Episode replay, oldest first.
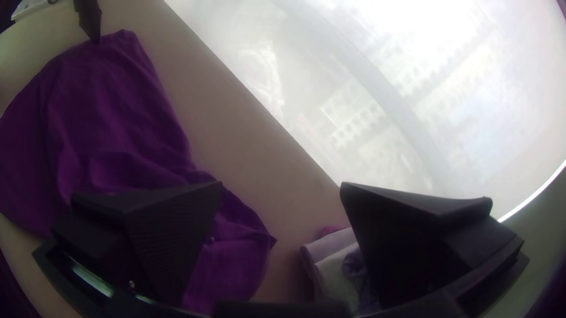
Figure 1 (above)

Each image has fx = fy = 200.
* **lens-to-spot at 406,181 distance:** 53.2 centimeters
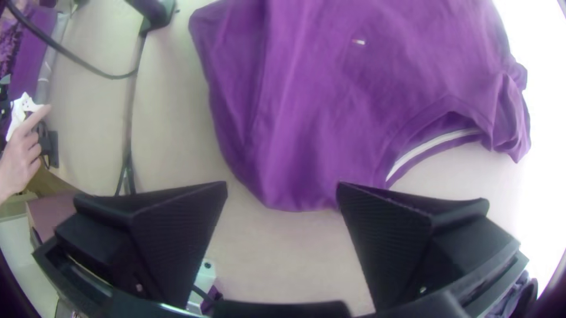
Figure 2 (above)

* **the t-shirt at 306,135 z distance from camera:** 15.2 centimeters
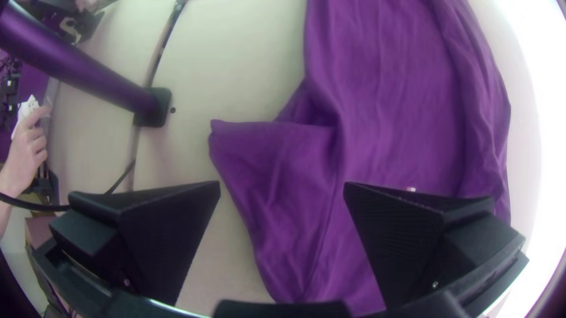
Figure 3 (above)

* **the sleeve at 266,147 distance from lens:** 14.4 centimeters
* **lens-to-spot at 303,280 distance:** 13.4 centimeters
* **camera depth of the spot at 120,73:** 21.4 centimeters
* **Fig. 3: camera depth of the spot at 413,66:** 18.4 centimeters
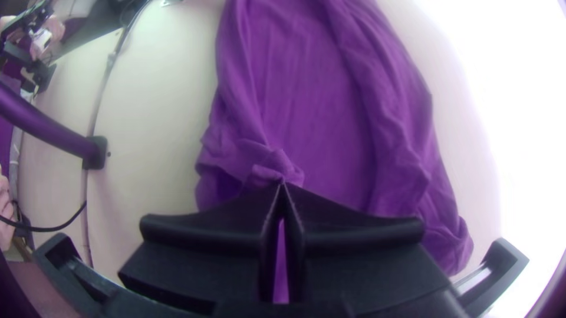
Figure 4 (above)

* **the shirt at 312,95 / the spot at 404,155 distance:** 12.6 centimeters
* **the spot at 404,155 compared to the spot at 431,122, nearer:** the spot at 404,155
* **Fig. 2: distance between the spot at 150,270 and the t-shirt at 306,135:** 13.2 centimeters
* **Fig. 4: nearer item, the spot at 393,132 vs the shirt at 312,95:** the spot at 393,132
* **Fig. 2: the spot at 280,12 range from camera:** 13.6 centimeters
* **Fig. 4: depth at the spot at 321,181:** 20.6 centimeters
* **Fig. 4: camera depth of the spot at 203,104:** 22.3 centimeters
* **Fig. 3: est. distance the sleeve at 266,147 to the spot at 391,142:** 11.8 centimeters
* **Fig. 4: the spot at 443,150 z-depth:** 23.7 centimeters
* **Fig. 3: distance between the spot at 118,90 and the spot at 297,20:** 19.9 centimeters
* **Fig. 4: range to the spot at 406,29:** 32.6 centimeters
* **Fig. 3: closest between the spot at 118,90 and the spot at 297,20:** the spot at 118,90
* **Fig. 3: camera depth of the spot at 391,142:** 17.3 centimeters
